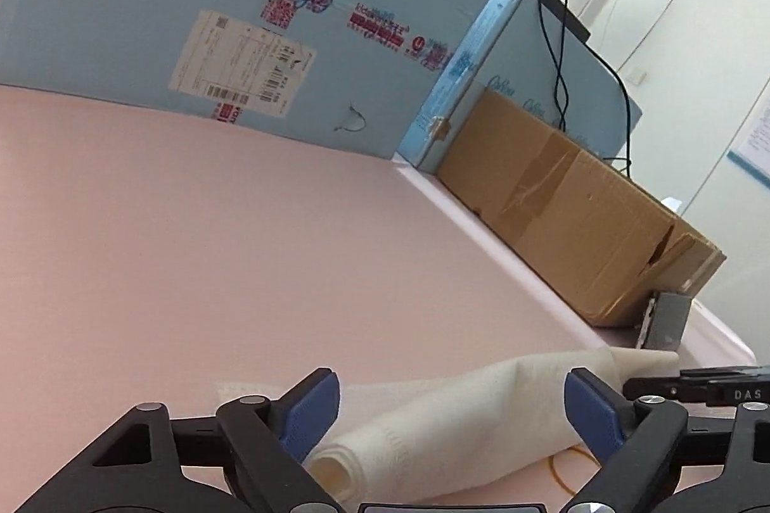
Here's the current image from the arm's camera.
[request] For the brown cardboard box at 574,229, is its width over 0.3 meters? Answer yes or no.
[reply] no
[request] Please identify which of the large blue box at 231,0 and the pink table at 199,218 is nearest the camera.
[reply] the pink table
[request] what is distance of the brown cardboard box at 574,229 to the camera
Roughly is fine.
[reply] 0.49 meters
